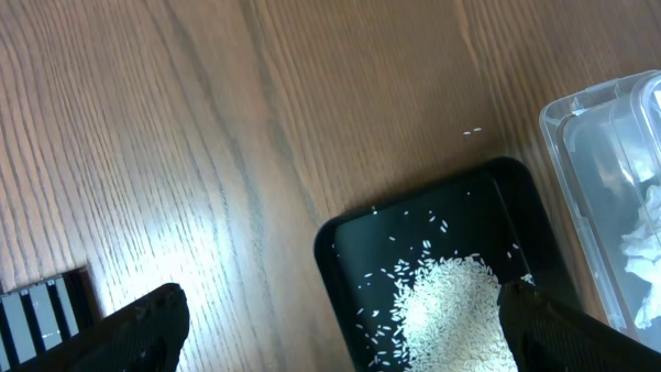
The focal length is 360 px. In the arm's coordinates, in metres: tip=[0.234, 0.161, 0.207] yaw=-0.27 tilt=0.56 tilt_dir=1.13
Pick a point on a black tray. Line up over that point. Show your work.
Black tray: pixel (486, 201)
Where the gripper would land: (312, 236)
Gap right in the image ≈ 0.156 m
Gap up in the image ≈ 0.032 m
Image right, in the arm's axes = (cos(yaw), sin(yaw)) = (cos(-0.27), sin(-0.27)) = (0.964, -0.267)
Image up, in the arm's axes = (-sin(yaw), cos(yaw)) = (0.267, 0.964)
Move = gap right × image right + gap up × image up = 0.156 × (0.964, -0.267) + 0.032 × (0.267, 0.964) = (0.159, -0.011) m
New position = tip + move = (0.234, 0.161) + (0.159, -0.011) = (0.393, 0.150) m
Length of the move = √(0.159² + (-0.011)²) = 0.159 m
Lined up before moving (within 0.02 m)? 0.159 ≥ 0.02, so no
